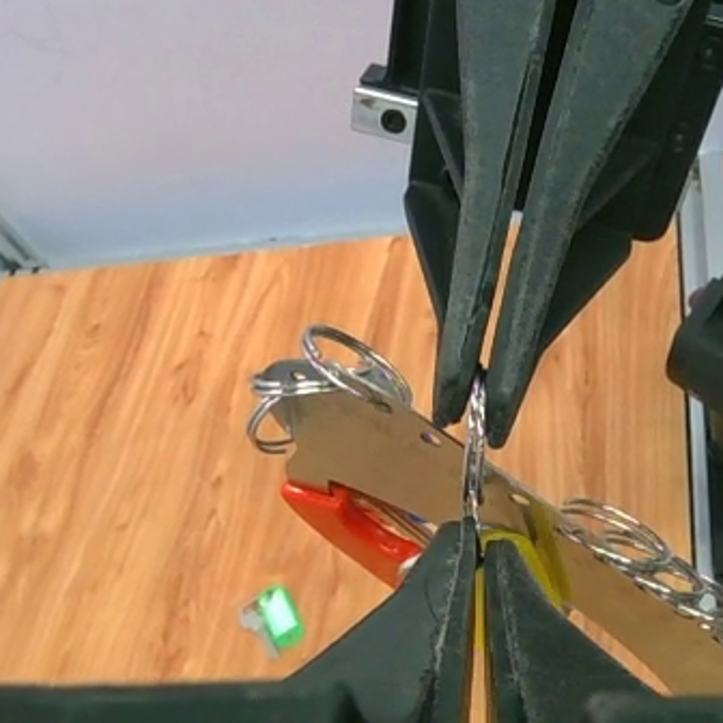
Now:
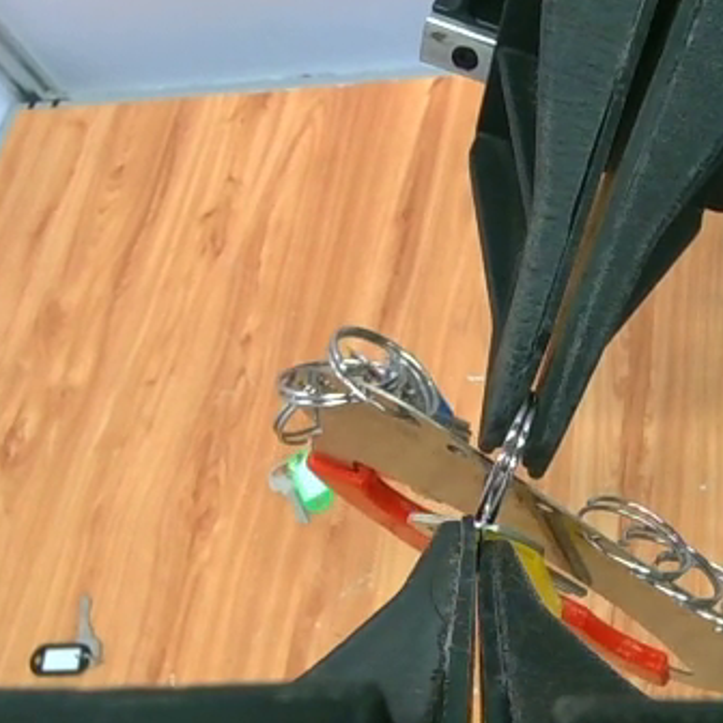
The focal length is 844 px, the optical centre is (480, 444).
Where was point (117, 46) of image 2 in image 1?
[96, 217]
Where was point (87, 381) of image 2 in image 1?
[58, 529]
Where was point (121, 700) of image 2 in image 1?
on the gripper
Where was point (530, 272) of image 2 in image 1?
moved
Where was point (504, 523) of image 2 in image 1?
moved
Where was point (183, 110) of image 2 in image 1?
[158, 272]
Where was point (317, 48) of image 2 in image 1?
[283, 214]
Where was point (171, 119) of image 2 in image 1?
[145, 280]
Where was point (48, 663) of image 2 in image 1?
out of view
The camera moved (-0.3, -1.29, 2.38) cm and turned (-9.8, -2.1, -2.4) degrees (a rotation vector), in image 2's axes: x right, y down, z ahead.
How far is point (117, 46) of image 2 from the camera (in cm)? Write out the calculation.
Same point in image 1: (96, 217)
Lens distortion: small
Corrected for the turn = (96, 217) rotated by (9.8, 2.1, 2.4) degrees = (123, 42)
Shift in x = 123 - 117 = 6 px, too small to triangulate
Estimated depth ~ 81.9 cm
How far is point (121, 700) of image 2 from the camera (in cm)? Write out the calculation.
Same point in image 1: it moves with the camera, so can't triangulate
Estimated depth ~ 3.5 cm
